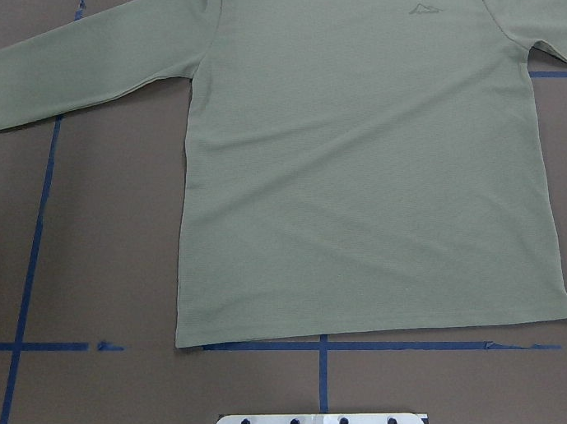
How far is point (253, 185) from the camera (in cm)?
82.2
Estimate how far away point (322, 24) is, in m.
0.927
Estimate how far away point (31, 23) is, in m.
0.928
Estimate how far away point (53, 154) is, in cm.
84.9
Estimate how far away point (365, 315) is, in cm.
76.5
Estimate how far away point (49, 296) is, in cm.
77.6
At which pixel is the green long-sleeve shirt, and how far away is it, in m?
(364, 158), 0.852 m
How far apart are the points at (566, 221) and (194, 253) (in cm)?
52.6
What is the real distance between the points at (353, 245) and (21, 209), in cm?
47.4
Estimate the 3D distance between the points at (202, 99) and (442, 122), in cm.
36.6
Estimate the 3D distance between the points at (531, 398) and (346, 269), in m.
0.285
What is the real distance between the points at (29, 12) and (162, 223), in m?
0.427
